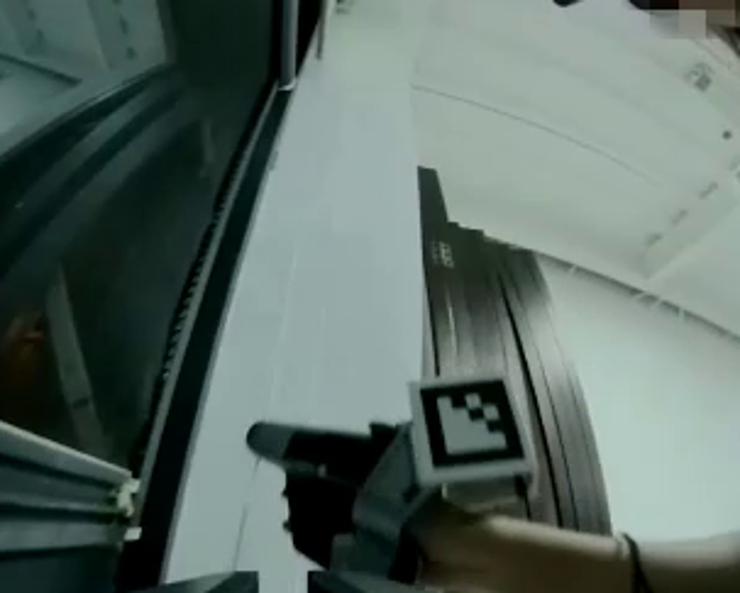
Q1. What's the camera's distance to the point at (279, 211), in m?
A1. Around 0.539 m.

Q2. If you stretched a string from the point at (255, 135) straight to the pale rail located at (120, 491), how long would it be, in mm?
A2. Estimated: 517 mm.

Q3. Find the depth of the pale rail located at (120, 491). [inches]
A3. 8.7 in, roughly.

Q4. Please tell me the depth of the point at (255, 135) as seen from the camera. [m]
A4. The camera is 0.542 m from the point at (255, 135).

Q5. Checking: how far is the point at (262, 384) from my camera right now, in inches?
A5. Maybe 15.3 in.

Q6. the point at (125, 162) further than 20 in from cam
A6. no

